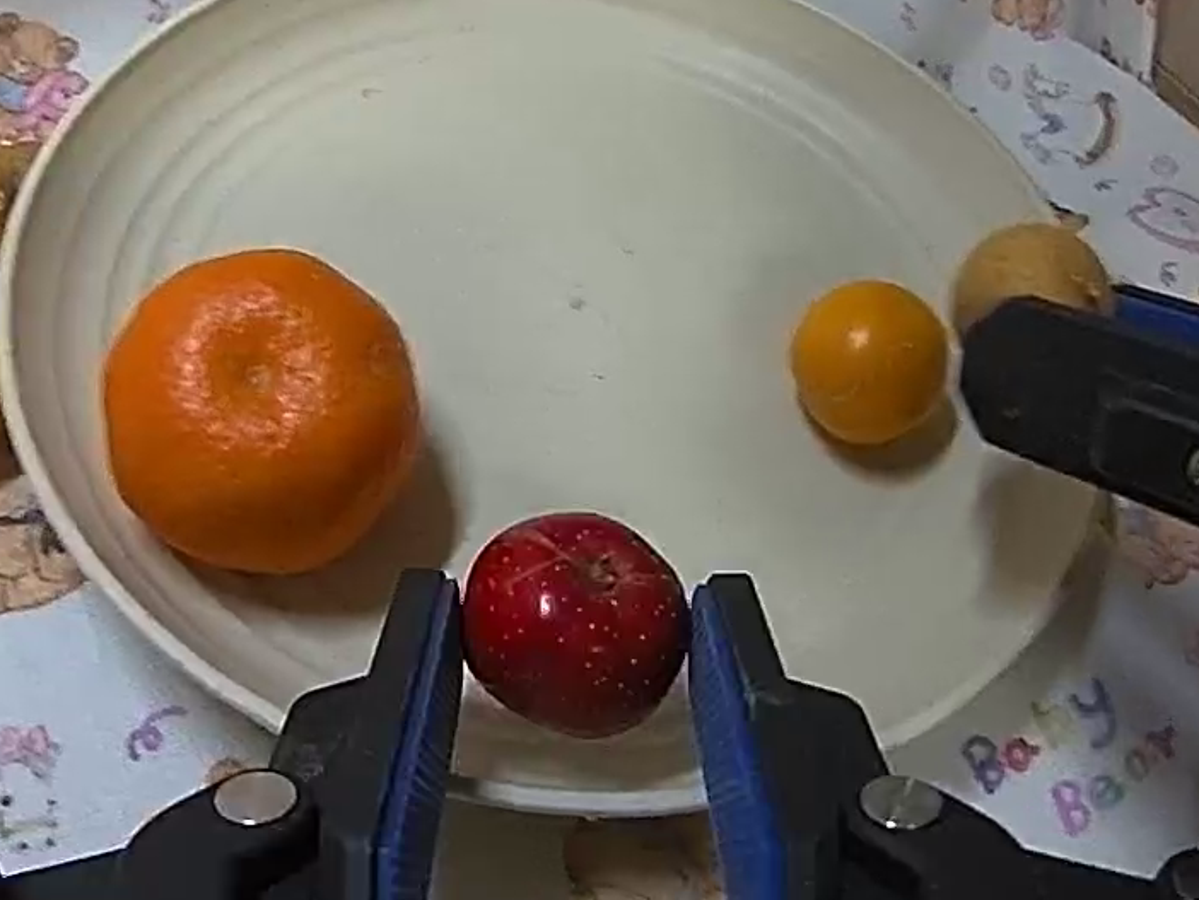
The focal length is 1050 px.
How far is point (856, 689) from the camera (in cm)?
14.4
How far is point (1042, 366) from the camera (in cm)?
11.5
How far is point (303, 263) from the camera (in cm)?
14.6
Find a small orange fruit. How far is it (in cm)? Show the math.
Position in the image: (868, 350)
Edge pixels: (869, 280), (869, 446)
Apparent size = 446 − 280 = 166 px
Real size ≈ 2.8 cm
Distance from the camera = focal length × real size / apparent size = 1050 × 2.8 / 166 = 17.7 cm
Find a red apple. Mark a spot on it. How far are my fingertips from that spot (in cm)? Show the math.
Where the fingertips would meet: pixel (560, 605), depth ≈ 13.1 cm
Red apple: pixel (573, 612), depth ≈ 11.5 cm
Forward = object depth − fingertip depth = 11.5 − 13.1 = -1.6 cm
Right of the fingertips ≈ 0.1 cm
Down from the fingertips ≈ -0.3 cm
Straight-line distance = √(forward² + right² + down²) = √((-1.6)² + 0.1² + (-0.3)²) = 1.6 cm
